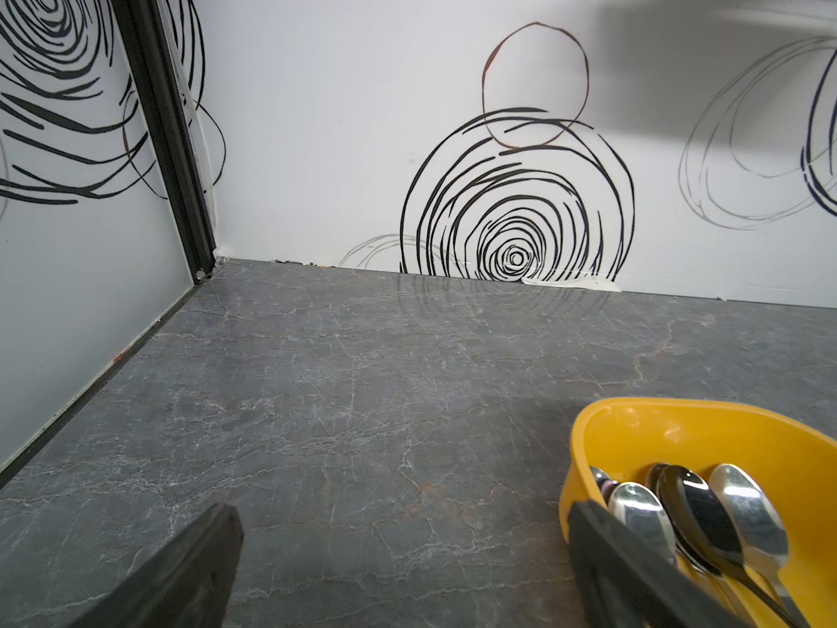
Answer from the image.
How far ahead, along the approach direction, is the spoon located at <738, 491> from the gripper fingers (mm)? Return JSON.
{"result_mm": 84}
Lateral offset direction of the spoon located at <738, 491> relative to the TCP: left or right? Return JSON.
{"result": "right"}
